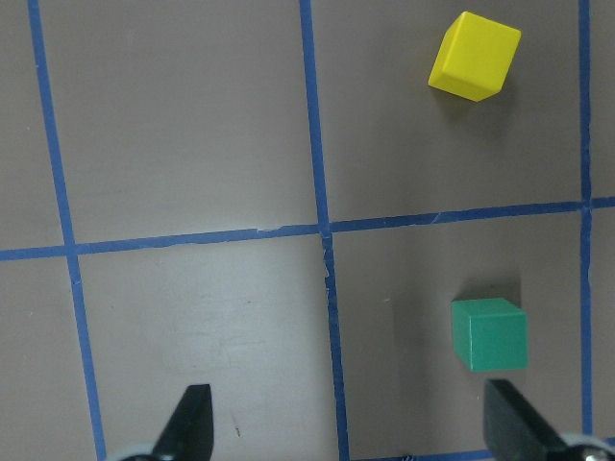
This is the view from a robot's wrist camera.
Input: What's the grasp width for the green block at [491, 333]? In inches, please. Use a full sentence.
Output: The real width of the green block at [491, 333] is roughly 2.5 inches.
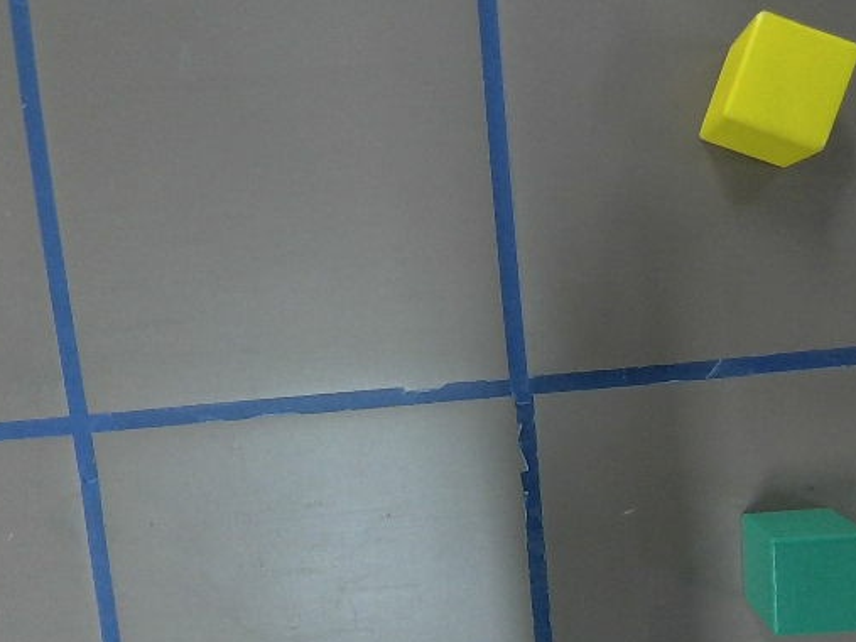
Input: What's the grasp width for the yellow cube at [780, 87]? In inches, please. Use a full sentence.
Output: The real width of the yellow cube at [780, 87] is roughly 2.3 inches.
